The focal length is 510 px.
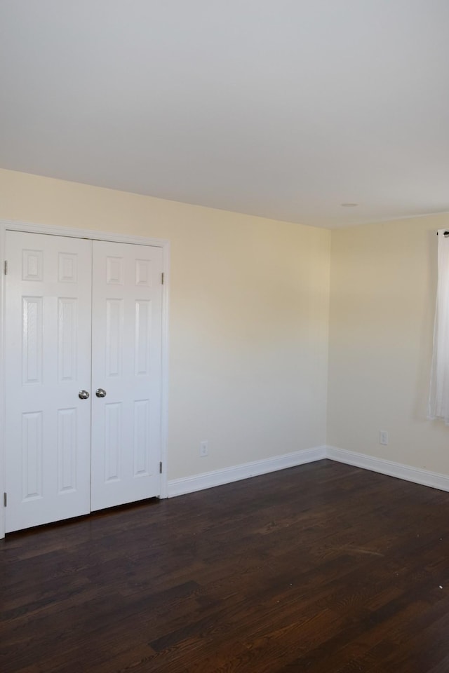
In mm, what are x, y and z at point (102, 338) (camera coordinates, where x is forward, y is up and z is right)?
(3826, -13, -910)

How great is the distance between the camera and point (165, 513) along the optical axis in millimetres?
3916

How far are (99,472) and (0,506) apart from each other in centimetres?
72

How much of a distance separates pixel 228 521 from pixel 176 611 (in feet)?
3.91

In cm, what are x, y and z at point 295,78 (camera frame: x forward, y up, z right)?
(198, 99, 27)

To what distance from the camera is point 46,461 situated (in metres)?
3.61

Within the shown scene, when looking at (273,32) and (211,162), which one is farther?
(211,162)

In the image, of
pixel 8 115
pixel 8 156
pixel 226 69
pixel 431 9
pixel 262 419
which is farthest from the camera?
pixel 262 419

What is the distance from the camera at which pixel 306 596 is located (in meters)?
2.81

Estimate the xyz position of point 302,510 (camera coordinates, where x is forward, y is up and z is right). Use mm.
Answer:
(4039, -1368, 608)

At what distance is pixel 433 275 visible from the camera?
4.57 m

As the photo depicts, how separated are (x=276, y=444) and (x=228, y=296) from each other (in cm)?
158

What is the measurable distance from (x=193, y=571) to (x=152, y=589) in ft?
0.99

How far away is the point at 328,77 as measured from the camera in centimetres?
196

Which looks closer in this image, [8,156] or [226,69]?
[226,69]

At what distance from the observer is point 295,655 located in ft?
7.61

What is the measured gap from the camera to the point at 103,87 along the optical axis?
6.84ft

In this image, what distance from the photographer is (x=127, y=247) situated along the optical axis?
3926 millimetres

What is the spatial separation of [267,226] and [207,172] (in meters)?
1.65

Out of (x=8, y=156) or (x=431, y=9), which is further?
(x=8, y=156)

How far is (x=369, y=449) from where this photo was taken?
16.8ft

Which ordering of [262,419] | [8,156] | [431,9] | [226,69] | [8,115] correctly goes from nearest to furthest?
[431,9] < [226,69] < [8,115] < [8,156] < [262,419]

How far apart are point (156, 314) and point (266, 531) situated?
1.83 meters
